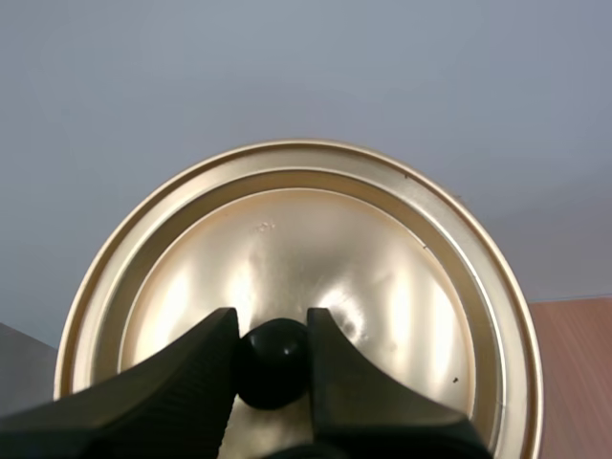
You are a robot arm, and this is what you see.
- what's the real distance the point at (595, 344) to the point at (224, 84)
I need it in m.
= 0.509
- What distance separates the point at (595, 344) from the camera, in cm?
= 44.7
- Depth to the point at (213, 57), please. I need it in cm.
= 20.9
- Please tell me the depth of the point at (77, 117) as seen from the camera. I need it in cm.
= 23.3
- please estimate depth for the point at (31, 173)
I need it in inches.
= 10.7
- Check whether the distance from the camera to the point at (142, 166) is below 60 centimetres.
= yes
